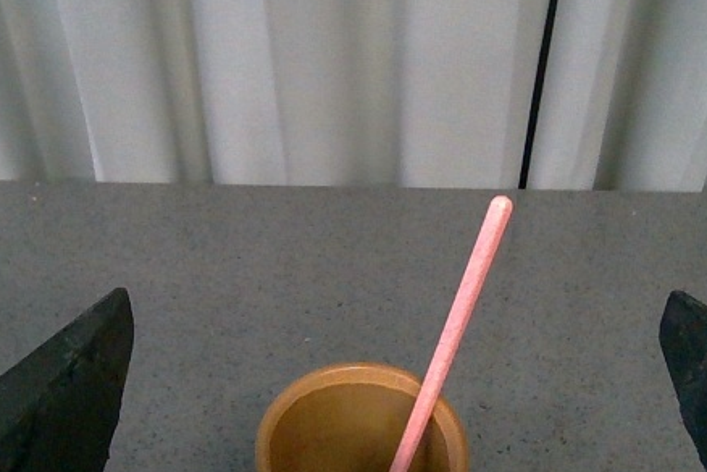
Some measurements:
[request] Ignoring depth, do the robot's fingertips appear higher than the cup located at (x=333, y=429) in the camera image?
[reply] yes
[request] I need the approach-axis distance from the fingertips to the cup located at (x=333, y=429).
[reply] about 0.117 metres
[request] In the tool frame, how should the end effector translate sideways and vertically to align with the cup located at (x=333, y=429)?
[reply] left 0.007 metres and down 0.182 metres
